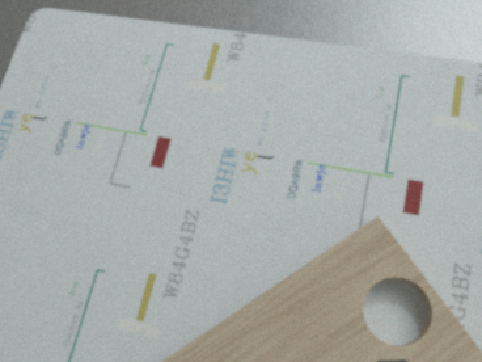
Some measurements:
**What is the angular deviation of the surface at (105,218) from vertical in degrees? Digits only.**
90

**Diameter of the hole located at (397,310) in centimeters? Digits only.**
3.7

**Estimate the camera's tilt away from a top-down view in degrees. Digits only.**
20

